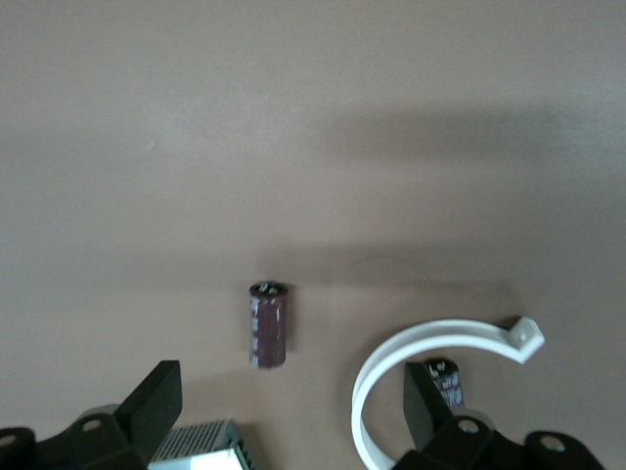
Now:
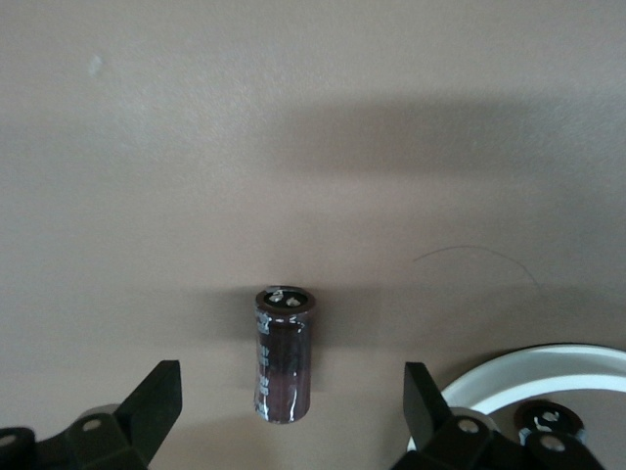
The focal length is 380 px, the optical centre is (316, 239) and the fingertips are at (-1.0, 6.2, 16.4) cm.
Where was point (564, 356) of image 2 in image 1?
[448, 326]
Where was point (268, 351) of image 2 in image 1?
[257, 320]
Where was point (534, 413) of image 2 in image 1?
[430, 364]
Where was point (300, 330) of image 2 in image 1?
[278, 308]
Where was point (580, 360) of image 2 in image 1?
[457, 328]
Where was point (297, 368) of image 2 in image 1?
[276, 333]
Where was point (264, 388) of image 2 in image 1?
[255, 345]
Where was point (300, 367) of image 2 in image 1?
[278, 332]
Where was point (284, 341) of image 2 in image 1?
[267, 315]
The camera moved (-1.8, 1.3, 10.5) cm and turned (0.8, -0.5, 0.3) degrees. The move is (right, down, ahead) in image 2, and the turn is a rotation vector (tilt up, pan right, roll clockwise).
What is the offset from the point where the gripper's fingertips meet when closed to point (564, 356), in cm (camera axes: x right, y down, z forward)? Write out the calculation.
In image 1: (448, 326)
Lens distortion: small
Corrected for the turn = (448, 326) rotated by (-0.8, 0.5, -0.3) degrees = (453, 331)
Disparity in x = 453 - 564 = -111 px
Pixels from centre = 453 - 316 = 137 px
Depth = (focal length × move right - pixels from centre × move ahead) / disparity = (380 × (-1.8) - 137 × 10.5) / (-111) = (-684 - 1438.5) / (-111) = -2122.5 / (-111) = 19.1 cm
Right of the camera ≈ 12.6 cm
Down from the camera ≈ 6.0 cm
From the fingertips = (right, down, depth) - fingertips = (12.6, 6.0, 19.1) - (-1.0, 6.2, 16.4) = (13.6, -0.2, 2.7) cm
Between the fingers? no
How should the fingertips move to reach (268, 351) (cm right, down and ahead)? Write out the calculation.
In image 1: (257, 320)
Lens distortion: small
Corrected for the turn = (257, 320) rotated by (-0.8, 0.5, -0.3) degrees = (261, 326)
Disparity in y = 326 - 351 = -25 px
Pixels from centre = 326 - 239 = 87 px
Depth = (focal length × move down - pixels from centre × move ahead) / disparity = (380 × 1.3 - 87 × 10.5) / (-25) = (494 - 913.5) / (-25) = -419.5 / (-25) = 16.8 cm
Right of the camera = (x - centre x) × depth / focal length = (268 - 316) × 16.8 / 380 = -2.1 cm
Down from the camera = (y - centre y) × depth / focal length = (351 - 239) × 16.8 / 380 = 5.0 cm
From the fingertips = (right, down, depth) - fingertips = (-2.1, 5.0, 16.8) - (-1.0, 6.2, 16.4) = (-1.1, -1.2, 0.4) cm
Between the fingers? maybe
